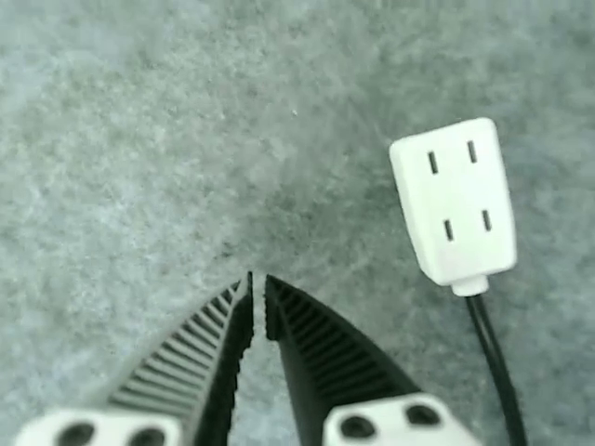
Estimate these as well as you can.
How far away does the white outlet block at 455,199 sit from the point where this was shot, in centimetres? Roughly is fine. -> 12 cm.
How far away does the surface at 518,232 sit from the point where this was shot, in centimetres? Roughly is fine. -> 14 cm.
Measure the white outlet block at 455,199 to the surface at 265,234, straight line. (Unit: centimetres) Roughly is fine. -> 6 cm.
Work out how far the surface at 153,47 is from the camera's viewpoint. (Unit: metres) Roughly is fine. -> 0.15 m.
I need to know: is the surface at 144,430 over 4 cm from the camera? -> Yes.
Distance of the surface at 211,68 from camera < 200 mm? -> Yes.
